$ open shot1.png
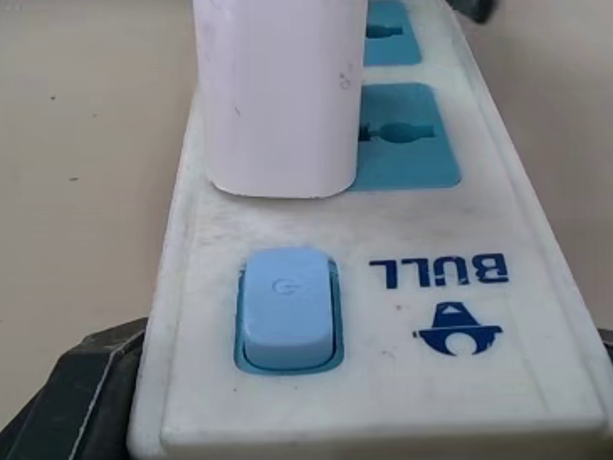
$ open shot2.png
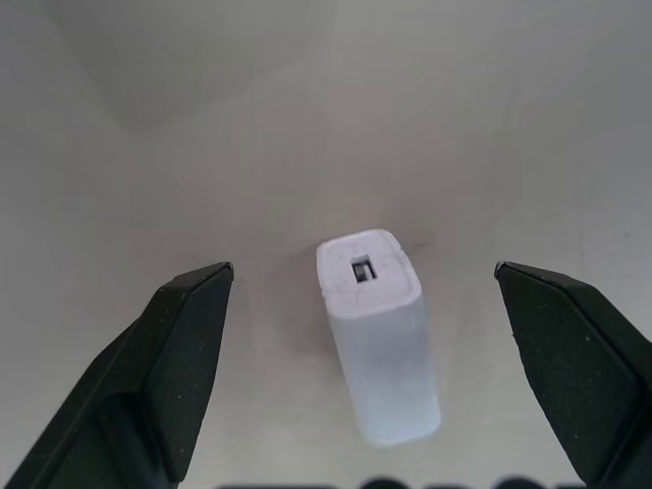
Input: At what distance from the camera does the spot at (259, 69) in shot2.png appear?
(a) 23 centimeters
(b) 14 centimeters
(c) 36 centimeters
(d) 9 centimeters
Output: d
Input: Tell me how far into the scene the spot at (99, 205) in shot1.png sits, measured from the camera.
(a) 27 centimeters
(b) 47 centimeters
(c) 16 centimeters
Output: c
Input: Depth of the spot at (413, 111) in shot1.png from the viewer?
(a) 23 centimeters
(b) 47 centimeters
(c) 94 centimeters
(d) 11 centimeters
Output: d
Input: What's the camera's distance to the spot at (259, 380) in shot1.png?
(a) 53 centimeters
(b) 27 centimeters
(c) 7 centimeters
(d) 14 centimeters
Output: c
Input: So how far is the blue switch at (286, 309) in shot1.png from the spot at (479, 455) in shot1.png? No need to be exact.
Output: 3 centimeters
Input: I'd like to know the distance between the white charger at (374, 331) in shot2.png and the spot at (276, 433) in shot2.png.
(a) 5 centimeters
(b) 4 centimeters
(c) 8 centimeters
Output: c
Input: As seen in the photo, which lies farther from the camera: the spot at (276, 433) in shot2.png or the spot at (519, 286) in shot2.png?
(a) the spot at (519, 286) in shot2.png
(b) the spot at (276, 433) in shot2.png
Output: b
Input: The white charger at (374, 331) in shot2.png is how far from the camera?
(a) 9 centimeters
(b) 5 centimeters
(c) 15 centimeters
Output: a
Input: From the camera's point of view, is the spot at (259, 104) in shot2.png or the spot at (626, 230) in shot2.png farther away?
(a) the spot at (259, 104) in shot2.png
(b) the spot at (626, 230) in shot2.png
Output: b
